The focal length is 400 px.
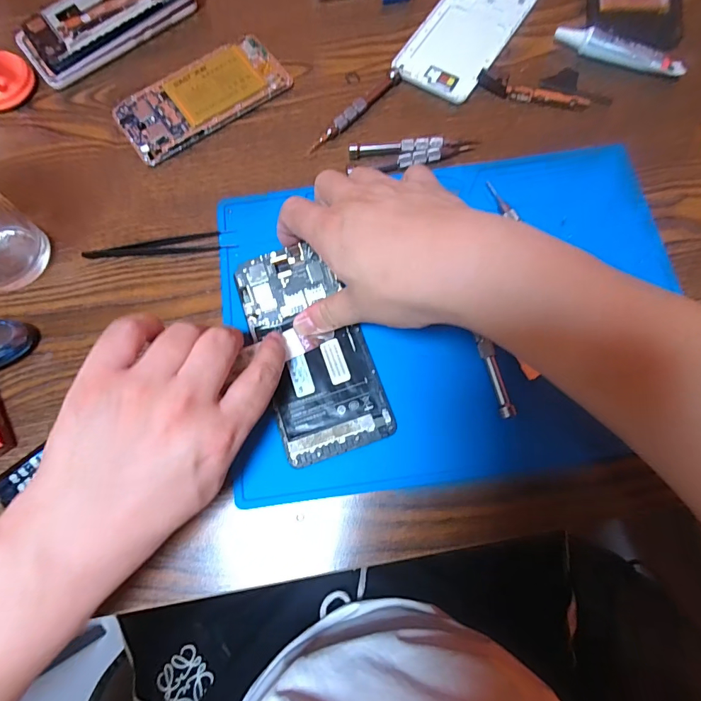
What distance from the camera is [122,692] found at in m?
0.465

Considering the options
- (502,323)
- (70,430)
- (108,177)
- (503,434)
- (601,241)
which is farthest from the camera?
(108,177)

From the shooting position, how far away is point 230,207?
12.38 inches

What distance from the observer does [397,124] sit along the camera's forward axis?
333mm

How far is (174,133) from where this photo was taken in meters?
0.330

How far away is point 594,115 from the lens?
1.093 ft

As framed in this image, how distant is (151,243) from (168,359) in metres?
0.142

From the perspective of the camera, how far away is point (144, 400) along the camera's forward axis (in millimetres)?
197

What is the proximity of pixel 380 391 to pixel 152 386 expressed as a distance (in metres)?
0.138

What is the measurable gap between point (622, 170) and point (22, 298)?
1.532ft

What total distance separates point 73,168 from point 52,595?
316mm

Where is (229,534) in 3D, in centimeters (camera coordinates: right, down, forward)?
(-7.6, 11.6, 25.4)

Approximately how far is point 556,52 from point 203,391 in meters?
0.401

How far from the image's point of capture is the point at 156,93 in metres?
0.341

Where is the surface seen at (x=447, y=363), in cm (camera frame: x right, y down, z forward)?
(6.6, 0.9, 27.6)

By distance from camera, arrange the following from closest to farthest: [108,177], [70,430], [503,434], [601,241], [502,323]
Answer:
[502,323]
[70,430]
[503,434]
[601,241]
[108,177]

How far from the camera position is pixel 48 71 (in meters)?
0.347

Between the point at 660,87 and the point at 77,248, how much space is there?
486 millimetres

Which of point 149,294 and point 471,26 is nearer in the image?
point 149,294

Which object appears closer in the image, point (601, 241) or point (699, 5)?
point (601, 241)

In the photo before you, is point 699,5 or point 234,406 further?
point 699,5

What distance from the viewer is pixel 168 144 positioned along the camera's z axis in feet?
1.077

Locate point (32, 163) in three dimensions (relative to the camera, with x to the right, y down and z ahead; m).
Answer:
(-0.265, -0.156, 0.337)
